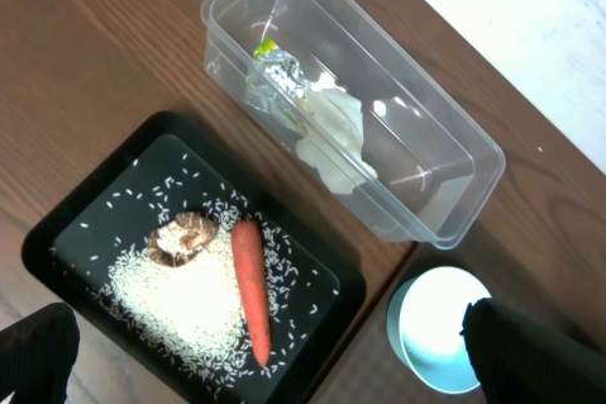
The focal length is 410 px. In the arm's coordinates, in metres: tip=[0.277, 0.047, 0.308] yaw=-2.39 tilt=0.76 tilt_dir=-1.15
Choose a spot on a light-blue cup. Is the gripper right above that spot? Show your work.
Light-blue cup: at (430, 300)
Where the gripper would land: (170, 291)
Gap right in the picture ≈ 0.278 m
Gap up in the picture ≈ -0.008 m
Picture right, in the arm's axes = (cos(yaw), sin(yaw)) = (cos(-2.39), sin(-2.39)) = (-0.731, -0.683)
Picture up, in the arm's axes = (-sin(yaw), cos(yaw)) = (0.683, -0.731)
Move = gap right · picture right + gap up · picture up = 0.278 · (-0.731, -0.683) + (-0.008) · (0.683, -0.731) = (-0.209, -0.184) m
Goal = tip + move = (0.277, 0.047) + (-0.209, -0.184) = (0.068, -0.137) m
Distance to move = √((-0.209)² + (-0.184)²) = 0.278 m
Lined up (within 0.02 m)? 0.278 ≥ 0.02, so no
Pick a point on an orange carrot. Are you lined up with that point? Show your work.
Orange carrot: at (248, 251)
Where the gripper would land: (170, 291)
Gap right in the picture ≈ 0.067 m
Gap up in the picture ≈ 0.038 m
Picture right, in the arm's axes = (cos(yaw), sin(yaw)) = (cos(-2.39), sin(-2.39)) = (-0.731, -0.683)
Picture up, in the arm's axes = (-sin(yaw), cos(yaw)) = (0.683, -0.731)
Move = gap right · picture right + gap up · picture up = 0.067 · (-0.731, -0.683) + 0.038 · (0.683, -0.731) = (-0.023, -0.074) m
Goal = tip + move = (0.277, 0.047) + (-0.023, -0.074) = (0.254, -0.027) m
Distance to move = √((-0.023)² + (-0.074)²) = 0.077 m
Lined up (within 0.02 m)? 0.077 ≥ 0.02, so no
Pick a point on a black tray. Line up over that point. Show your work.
Black tray: at (170, 146)
Where the gripper would land: (170, 291)
Gap right in the picture ≈ -0.010 m
Gap up in the picture ≈ 0.142 m
Picture right, in the arm's axes = (cos(yaw), sin(yaw)) = (cos(-2.39), sin(-2.39)) = (-0.731, -0.683)
Picture up, in the arm's axes = (-sin(yaw), cos(yaw)) = (0.683, -0.731)
Move = gap right · picture right + gap up · picture up = -0.010 · (-0.731, -0.683) + 0.142 · (0.683, -0.731) = (0.104, -0.097) m
Goal = tip + move = (0.277, 0.047) + (0.104, -0.097) = (0.381, -0.050) m
Distance to move = √(0.104² + (-0.097)²) = 0.142 m
Lined up before moving (within 0.02 m)? 0.142 ≥ 0.02, so no
